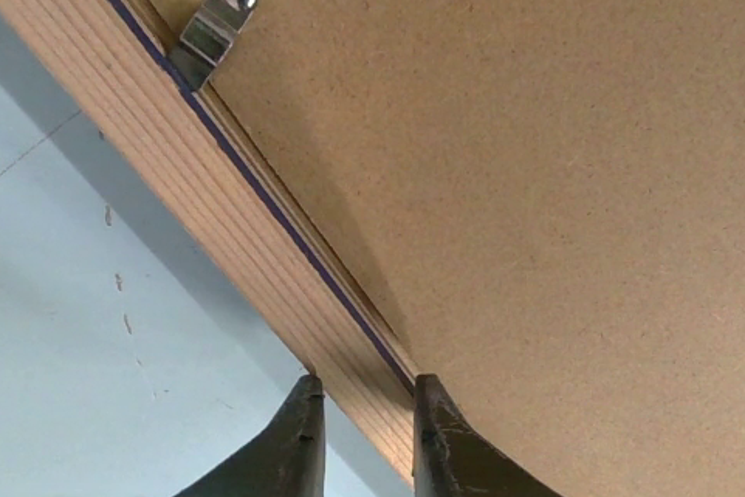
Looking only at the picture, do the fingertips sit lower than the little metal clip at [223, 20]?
Yes.
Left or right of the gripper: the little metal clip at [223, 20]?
I'd say left.
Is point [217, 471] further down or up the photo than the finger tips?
Point [217, 471] is further down in the photo.
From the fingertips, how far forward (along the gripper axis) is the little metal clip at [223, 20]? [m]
About 0.033 m along the axis.
